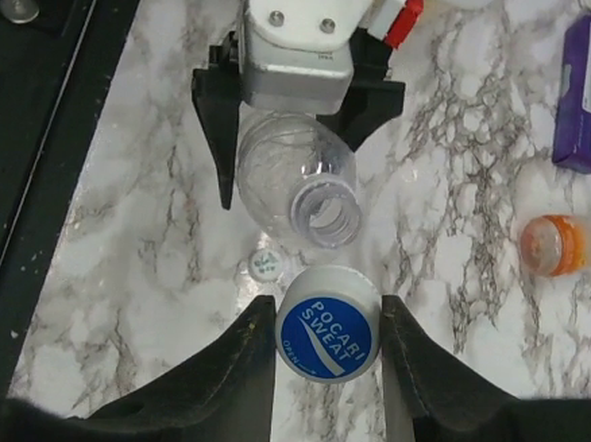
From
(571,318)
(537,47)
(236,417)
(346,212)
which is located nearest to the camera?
(236,417)

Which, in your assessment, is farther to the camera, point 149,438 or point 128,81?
point 128,81

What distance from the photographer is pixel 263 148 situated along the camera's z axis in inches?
10.16

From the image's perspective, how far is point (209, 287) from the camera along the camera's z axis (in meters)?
0.473

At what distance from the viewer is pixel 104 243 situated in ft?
1.515

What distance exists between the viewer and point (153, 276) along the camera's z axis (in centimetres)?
46.4

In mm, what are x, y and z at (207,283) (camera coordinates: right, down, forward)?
(-76, 55, 473)

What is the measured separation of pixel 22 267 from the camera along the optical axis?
1.468 feet

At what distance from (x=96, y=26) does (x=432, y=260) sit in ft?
1.267

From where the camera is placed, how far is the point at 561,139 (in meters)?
0.586

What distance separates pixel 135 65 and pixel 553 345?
50.6cm

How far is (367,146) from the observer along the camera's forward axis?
54.0cm

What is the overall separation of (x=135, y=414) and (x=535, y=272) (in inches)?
21.45

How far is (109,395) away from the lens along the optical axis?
1.431 feet

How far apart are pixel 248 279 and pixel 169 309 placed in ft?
0.237

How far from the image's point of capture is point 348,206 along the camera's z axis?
23.3 cm

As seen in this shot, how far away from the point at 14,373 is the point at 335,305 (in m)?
0.381

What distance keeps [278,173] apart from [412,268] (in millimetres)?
309

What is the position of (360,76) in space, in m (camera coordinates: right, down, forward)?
(0.027, -0.059, 0.218)

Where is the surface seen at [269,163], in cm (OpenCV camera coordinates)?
(-1.2, -2.7, 25.3)

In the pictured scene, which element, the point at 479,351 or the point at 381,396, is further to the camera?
the point at 479,351

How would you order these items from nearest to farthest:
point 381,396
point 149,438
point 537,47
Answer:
point 149,438
point 381,396
point 537,47

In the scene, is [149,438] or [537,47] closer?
[149,438]
